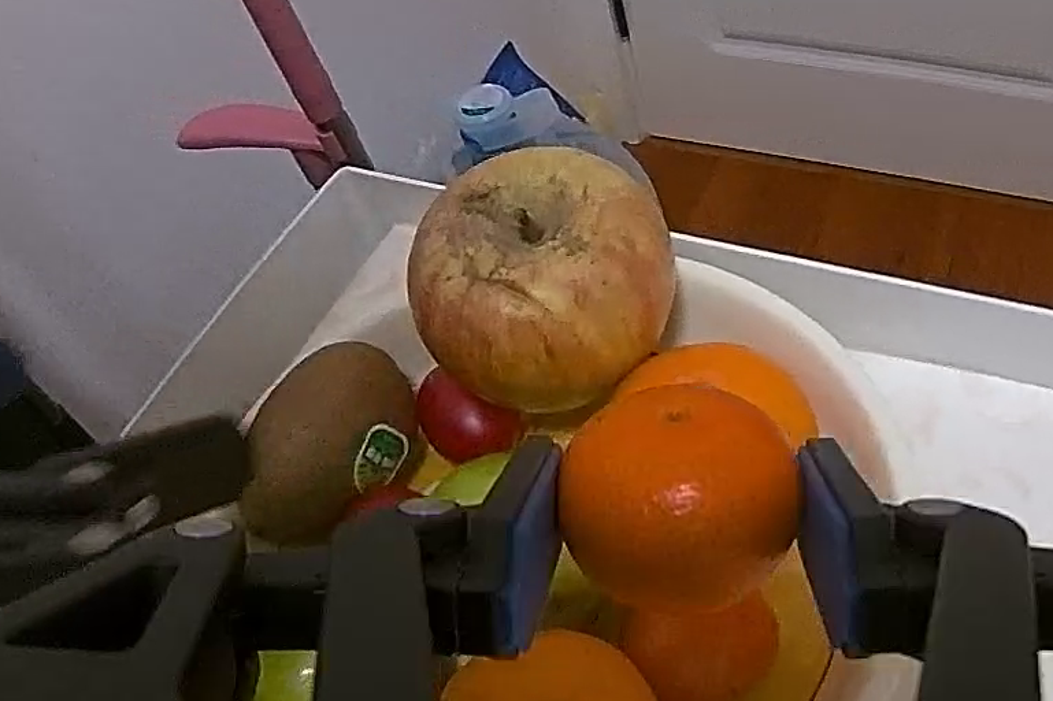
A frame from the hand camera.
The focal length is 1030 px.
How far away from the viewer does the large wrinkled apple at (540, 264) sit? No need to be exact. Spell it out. Twenty-five centimetres
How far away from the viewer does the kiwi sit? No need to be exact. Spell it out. Twenty-seven centimetres
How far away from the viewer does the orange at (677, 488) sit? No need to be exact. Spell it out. Twelve centimetres
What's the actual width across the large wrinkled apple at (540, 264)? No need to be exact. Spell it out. Seven centimetres
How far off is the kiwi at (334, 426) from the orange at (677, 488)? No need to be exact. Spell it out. Seventeen centimetres
